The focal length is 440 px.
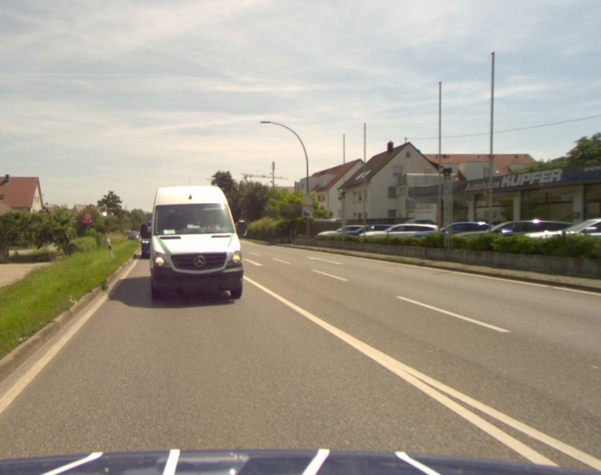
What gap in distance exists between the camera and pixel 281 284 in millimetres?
12951

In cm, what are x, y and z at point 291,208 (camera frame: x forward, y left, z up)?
(3889, 121, 246)

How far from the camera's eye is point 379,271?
1659cm

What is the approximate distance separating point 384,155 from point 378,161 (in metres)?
1.18

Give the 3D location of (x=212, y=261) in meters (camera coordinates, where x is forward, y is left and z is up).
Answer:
(8.66, 1.80, -0.49)

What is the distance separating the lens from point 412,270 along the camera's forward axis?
17281 millimetres

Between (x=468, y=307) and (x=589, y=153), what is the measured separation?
2166 inches

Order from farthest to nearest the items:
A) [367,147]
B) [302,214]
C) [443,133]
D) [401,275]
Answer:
[302,214] > [367,147] > [443,133] > [401,275]

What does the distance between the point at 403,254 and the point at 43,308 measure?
17.0 m

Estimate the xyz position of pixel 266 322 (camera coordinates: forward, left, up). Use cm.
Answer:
(774, 66, -146)

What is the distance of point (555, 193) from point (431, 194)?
943 centimetres

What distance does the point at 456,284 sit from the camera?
13350 mm

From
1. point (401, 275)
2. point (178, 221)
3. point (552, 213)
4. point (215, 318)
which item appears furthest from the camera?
point (552, 213)

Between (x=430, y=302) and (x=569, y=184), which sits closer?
(x=430, y=302)

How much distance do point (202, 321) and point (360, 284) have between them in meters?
6.16

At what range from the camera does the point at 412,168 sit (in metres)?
60.1

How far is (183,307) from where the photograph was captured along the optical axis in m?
8.79

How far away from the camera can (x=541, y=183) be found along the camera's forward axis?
2833cm

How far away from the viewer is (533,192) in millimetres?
32744

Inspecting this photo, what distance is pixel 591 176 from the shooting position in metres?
25.8

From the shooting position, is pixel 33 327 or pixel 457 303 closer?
pixel 33 327

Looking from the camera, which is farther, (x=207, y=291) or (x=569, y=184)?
(x=569, y=184)

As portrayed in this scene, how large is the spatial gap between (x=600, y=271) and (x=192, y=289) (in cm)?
984
